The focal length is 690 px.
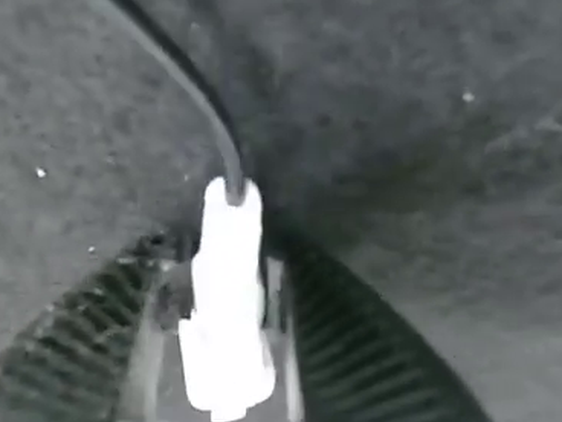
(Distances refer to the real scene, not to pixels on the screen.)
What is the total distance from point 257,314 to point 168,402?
60 mm

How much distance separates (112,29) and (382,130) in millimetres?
40

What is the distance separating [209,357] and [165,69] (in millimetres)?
53

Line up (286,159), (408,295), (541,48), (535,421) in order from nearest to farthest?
1. (541,48)
2. (286,159)
3. (408,295)
4. (535,421)

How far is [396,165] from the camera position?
4.02 inches

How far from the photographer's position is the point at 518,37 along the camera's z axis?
8.3 centimetres

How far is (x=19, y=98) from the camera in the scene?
10.3cm

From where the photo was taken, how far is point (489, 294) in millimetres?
120

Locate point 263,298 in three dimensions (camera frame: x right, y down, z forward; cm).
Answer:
(-0.3, 1.5, 12.2)

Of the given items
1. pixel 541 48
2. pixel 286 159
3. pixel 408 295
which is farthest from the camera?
pixel 408 295

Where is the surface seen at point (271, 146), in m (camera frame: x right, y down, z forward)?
(-0.001, -0.010, 0.103)

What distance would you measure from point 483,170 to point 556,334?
0.133ft

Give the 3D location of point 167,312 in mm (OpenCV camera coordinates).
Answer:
(-19, 17, 116)

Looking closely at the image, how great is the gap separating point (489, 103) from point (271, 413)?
100 millimetres

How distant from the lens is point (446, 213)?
0.355 ft

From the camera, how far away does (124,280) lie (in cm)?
11.2

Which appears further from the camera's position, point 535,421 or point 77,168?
point 535,421

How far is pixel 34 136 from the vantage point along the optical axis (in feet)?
0.356

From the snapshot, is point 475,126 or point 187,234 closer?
point 475,126

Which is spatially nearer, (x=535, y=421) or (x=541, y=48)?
(x=541, y=48)

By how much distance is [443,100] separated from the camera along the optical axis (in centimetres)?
9.1

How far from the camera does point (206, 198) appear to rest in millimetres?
113
